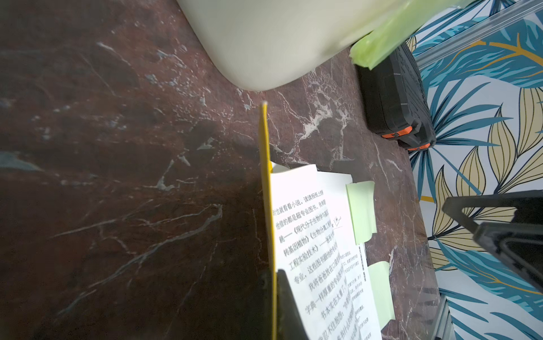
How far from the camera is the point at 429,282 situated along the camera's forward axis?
526mm

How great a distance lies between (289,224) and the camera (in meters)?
0.119

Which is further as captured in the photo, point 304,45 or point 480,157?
point 480,157

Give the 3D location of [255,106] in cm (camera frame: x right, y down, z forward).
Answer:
(-1.6, -6.1, 19.8)

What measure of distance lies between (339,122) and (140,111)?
11.47 inches

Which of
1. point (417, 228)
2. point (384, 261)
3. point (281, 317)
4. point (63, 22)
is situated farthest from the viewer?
point (417, 228)

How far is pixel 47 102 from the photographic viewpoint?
0.097 m

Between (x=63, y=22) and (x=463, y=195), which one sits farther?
(x=463, y=195)

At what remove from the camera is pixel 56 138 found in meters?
0.097

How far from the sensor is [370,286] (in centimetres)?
27.4

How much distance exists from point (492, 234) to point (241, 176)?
0.642 ft

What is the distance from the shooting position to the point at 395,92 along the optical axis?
36.9cm

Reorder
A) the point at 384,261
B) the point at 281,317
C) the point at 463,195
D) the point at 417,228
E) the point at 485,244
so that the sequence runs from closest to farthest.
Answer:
the point at 281,317
the point at 485,244
the point at 384,261
the point at 417,228
the point at 463,195

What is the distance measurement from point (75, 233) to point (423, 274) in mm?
682

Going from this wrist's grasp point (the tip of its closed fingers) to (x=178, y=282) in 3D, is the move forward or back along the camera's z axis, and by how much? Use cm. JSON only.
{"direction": "forward", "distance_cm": 2.6}

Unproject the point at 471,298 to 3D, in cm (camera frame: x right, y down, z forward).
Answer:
(60.9, 36.4, 57.2)

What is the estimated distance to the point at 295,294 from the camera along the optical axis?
10.4 cm

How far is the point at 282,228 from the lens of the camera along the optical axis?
4.47 inches

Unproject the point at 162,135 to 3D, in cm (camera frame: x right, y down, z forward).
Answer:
(-7.5, -2.2, 13.1)

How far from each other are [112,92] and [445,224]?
0.867 m

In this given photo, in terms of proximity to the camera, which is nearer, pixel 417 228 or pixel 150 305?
pixel 150 305

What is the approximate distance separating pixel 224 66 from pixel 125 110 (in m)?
0.085

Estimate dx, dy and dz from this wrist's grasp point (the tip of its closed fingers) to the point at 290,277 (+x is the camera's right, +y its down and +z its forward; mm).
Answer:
(11, 6, 11)

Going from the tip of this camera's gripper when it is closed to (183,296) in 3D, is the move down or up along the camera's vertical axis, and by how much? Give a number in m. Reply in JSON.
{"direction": "down", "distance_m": 0.026}

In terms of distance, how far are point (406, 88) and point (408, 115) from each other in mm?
67

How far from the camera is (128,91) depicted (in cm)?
12.3

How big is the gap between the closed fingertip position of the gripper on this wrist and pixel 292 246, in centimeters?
2.5
